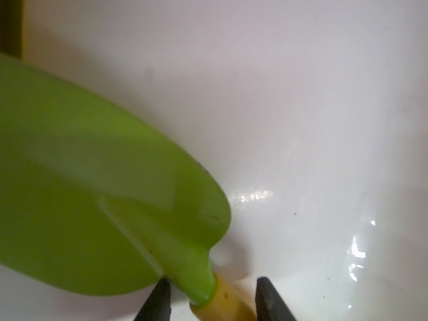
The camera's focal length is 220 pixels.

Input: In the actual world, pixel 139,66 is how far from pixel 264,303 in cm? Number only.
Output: 8.6
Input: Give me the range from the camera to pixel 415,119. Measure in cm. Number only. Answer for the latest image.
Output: 8.7
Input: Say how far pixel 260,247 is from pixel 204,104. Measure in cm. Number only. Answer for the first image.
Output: 6.3
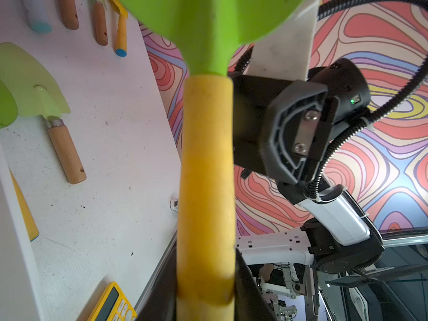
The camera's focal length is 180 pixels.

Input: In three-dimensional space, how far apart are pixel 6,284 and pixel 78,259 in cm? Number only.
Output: 11.2
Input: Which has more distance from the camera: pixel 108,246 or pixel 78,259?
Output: pixel 108,246
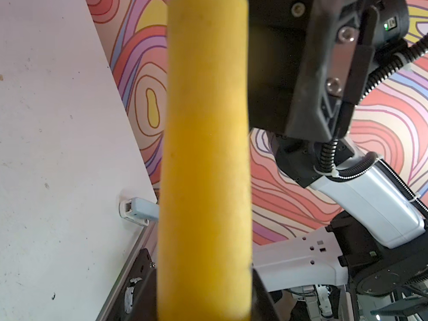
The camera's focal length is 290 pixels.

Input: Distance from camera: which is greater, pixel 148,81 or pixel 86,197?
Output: pixel 148,81
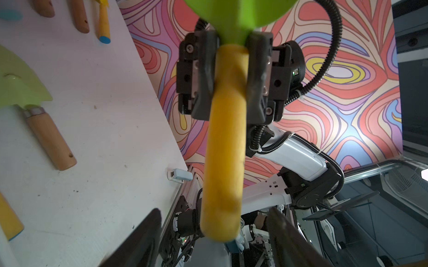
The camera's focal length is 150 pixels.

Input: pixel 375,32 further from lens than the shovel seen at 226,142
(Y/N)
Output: Y
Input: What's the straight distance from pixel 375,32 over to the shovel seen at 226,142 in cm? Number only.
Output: 81.6
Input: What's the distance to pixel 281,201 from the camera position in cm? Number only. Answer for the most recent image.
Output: 39.4
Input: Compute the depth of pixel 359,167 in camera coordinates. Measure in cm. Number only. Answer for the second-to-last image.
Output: 31.0
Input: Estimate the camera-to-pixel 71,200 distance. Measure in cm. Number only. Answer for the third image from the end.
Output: 24.7
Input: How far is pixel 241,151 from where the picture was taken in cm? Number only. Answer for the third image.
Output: 6.7
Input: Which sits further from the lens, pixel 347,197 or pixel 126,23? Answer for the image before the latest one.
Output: pixel 126,23
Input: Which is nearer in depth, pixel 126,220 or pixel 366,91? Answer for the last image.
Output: pixel 126,220
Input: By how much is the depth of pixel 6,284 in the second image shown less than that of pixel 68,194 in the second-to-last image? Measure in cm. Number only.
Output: 25.8
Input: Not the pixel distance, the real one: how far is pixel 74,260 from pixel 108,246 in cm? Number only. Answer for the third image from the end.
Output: 5.9
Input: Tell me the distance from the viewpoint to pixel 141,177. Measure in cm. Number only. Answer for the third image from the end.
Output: 41.3
